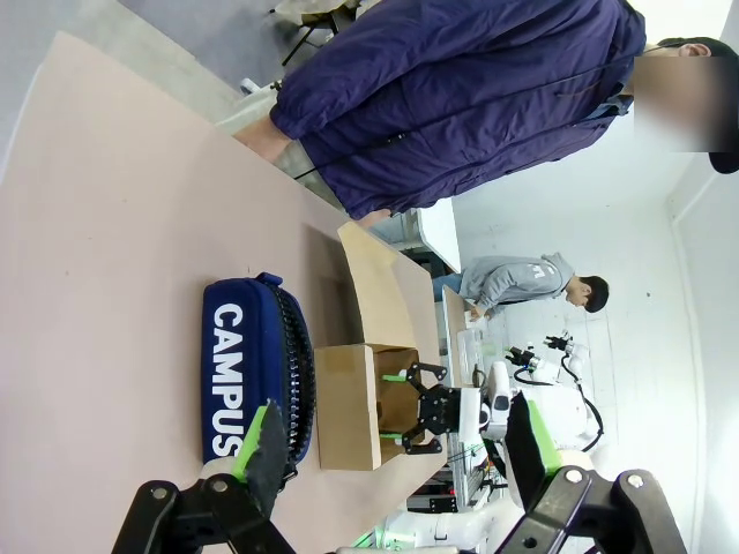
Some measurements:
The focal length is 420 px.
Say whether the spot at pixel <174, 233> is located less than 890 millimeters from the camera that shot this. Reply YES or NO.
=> YES
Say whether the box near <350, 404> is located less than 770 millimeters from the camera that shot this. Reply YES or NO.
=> YES
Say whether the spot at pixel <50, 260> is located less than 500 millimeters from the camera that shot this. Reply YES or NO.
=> YES
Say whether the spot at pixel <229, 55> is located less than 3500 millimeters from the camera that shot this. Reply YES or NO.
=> YES
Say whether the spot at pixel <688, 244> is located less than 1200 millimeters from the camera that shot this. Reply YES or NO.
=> NO
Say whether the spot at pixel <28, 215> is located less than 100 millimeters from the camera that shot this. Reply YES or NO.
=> NO
